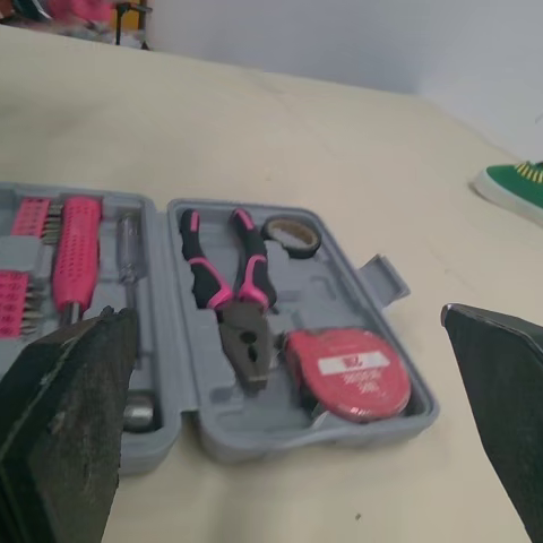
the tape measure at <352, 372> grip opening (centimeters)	5.8
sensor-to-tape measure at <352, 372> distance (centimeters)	21.9
